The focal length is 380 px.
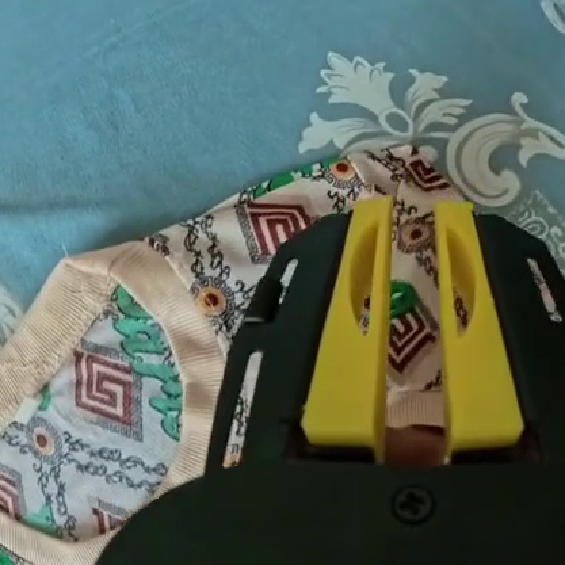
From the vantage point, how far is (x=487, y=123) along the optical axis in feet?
0.85

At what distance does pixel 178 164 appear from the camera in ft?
0.81

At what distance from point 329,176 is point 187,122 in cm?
10.9

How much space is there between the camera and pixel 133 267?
0.21 m

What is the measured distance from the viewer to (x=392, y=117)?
257 millimetres

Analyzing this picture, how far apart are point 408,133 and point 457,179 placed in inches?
2.00

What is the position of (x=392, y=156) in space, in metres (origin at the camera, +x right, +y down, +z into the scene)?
(0.073, -0.087, 0.245)

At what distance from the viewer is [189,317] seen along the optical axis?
0.22m

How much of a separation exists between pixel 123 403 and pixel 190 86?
214 mm

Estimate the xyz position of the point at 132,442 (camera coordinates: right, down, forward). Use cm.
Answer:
(-9.1, 9.2, 21.3)

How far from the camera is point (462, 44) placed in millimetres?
277

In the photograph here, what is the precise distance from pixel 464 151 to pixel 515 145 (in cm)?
5.3

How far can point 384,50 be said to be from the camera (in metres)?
0.27

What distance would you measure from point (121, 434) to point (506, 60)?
1.409ft

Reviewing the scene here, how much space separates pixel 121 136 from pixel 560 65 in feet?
1.38

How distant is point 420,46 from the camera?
0.902ft

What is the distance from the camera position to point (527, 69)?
0.27m

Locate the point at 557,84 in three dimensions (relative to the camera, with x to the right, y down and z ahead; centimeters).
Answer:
(26.3, -19.5, 27.1)
